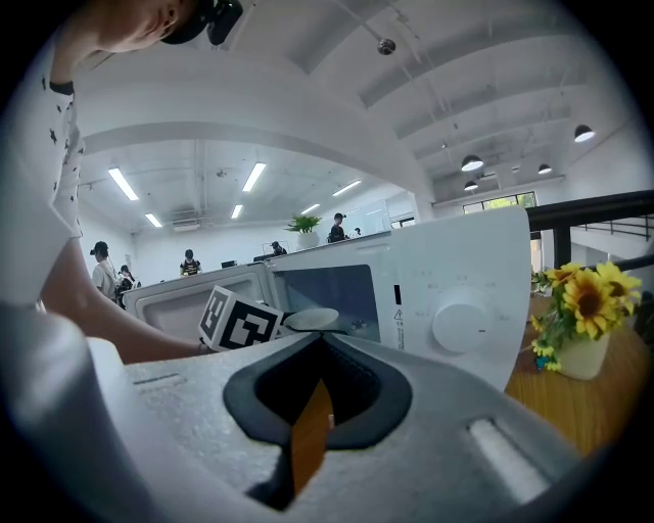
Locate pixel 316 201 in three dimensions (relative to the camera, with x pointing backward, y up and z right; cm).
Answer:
(-553.2, 217.5, -38.1)

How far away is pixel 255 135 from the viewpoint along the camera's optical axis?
112.0 centimetres

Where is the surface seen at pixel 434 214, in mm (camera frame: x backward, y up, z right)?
(-4837, 1681, 3942)

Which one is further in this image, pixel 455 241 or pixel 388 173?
pixel 388 173

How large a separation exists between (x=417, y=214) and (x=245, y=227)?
228.88 inches

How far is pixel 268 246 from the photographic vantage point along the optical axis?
5.734m

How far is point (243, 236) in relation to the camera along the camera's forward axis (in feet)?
17.311

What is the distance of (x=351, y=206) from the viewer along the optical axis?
5307mm

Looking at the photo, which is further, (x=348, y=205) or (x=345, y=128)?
(x=348, y=205)

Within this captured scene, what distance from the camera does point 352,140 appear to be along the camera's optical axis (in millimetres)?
1905

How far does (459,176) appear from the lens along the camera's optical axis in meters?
3.831

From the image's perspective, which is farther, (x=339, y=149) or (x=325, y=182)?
(x=325, y=182)

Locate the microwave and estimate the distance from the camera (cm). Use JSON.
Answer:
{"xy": [450, 297], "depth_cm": 8.6}

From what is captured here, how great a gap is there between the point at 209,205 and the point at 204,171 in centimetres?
195.0

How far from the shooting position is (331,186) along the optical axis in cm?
492.0

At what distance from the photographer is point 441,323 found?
0.282 feet

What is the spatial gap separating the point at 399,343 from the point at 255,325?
0.551 feet

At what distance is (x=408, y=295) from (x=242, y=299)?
0.162 metres
